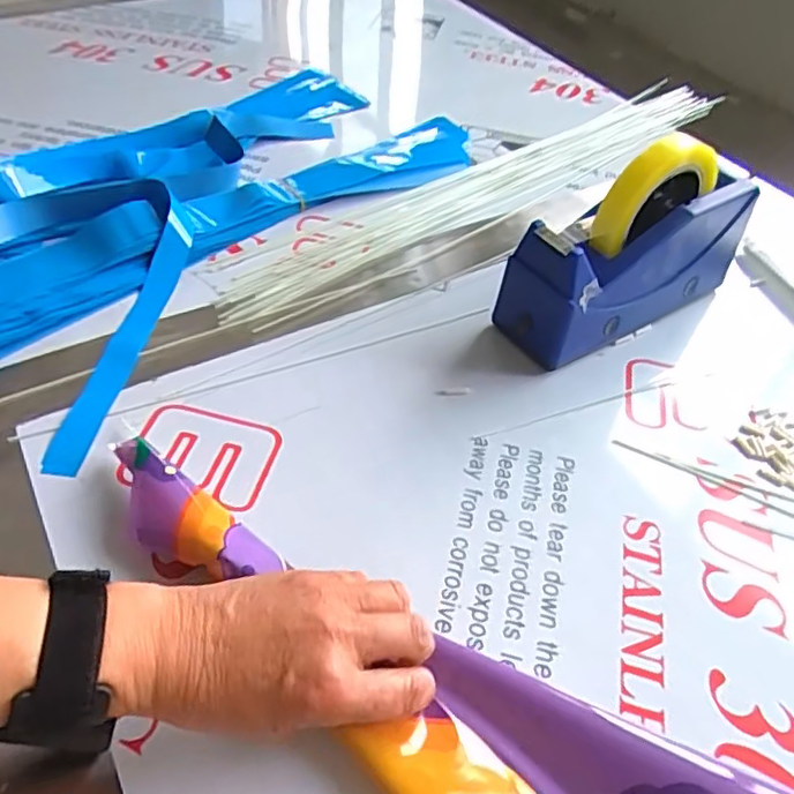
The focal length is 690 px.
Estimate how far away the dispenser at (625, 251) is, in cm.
51.0
